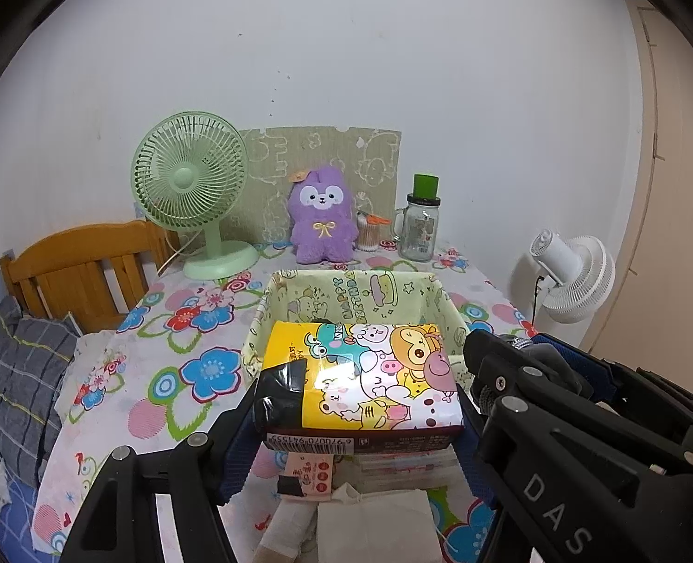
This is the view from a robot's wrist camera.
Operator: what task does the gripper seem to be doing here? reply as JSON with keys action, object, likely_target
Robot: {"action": "pick and place", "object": "yellow cartoon-printed packet", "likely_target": "pale green cartoon-print box"}
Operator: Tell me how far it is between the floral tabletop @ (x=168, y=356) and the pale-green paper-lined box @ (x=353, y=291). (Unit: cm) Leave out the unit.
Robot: 26.6
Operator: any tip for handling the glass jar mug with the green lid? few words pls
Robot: grip gently, keep upright
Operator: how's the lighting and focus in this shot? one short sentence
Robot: The room is evenly but softly lit, and the image is mostly sharp with dark corners from the wide lens.
